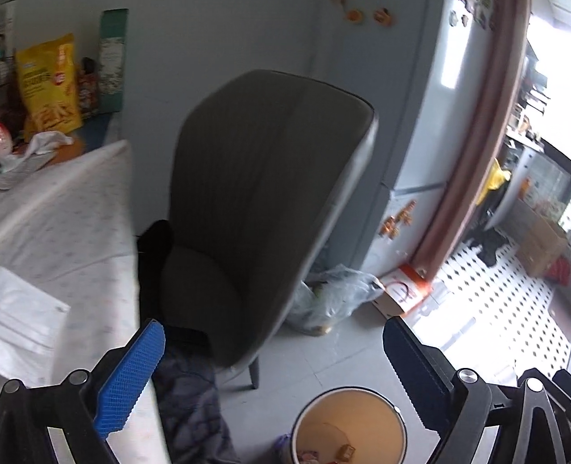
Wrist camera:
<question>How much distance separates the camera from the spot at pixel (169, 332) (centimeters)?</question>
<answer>around 44.1 cm</answer>
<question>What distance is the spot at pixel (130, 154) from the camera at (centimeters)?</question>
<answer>around 43.8 cm</answer>
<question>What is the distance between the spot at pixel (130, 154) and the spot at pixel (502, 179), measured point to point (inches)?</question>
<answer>around 61.3 in</answer>
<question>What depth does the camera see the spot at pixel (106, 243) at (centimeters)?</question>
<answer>around 27.4 cm</answer>
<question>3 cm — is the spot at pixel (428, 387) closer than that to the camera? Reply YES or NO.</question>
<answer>NO</answer>
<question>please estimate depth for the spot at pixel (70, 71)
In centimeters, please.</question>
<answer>around 46.7 cm</answer>
